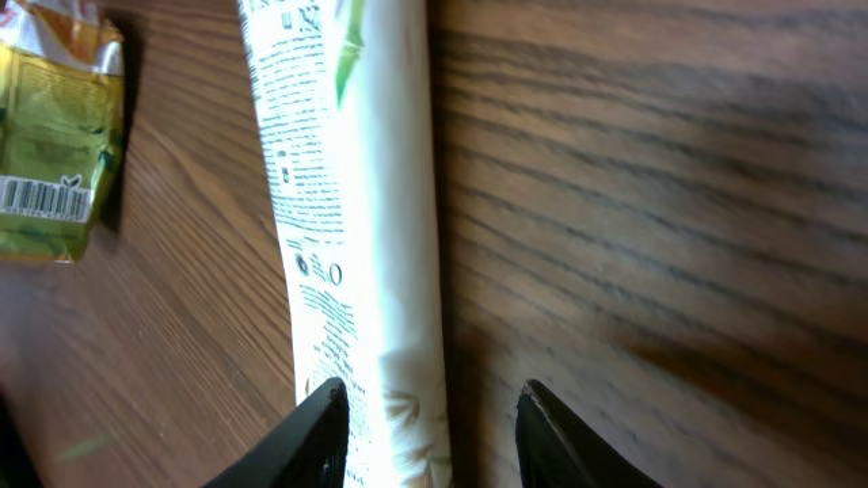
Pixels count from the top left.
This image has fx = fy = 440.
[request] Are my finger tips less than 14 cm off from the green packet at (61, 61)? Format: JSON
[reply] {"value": false}
